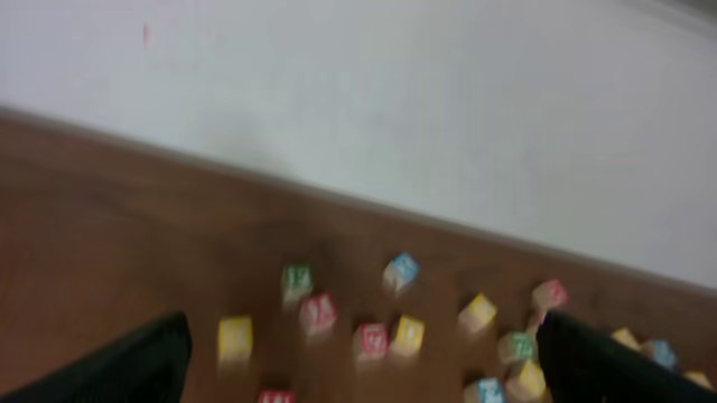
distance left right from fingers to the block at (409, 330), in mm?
right: 55 millimetres
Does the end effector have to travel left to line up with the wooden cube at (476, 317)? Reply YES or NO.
NO
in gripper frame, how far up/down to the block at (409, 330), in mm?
down: 241 millimetres
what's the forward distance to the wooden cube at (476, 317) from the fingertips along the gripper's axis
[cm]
27.5 centimetres
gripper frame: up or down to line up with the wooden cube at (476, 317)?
down
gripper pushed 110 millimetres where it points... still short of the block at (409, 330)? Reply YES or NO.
YES
